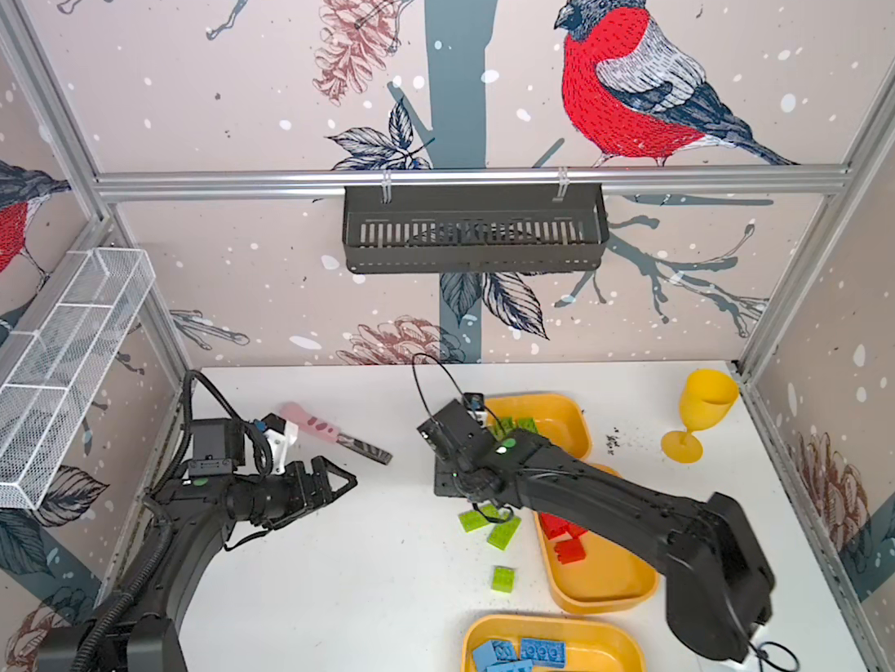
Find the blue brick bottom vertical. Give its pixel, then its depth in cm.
(503, 670), 82.3 cm
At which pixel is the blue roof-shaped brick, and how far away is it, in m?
(487, 653), 0.831 m
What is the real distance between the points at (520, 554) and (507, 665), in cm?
19.7
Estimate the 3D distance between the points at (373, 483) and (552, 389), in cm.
42.6
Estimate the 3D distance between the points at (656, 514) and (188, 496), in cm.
46.8
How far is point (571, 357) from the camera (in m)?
1.279
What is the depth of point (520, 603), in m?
0.918
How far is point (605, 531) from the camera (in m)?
0.594
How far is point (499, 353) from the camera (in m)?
1.272
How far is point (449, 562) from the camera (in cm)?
96.6
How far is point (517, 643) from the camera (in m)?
0.869
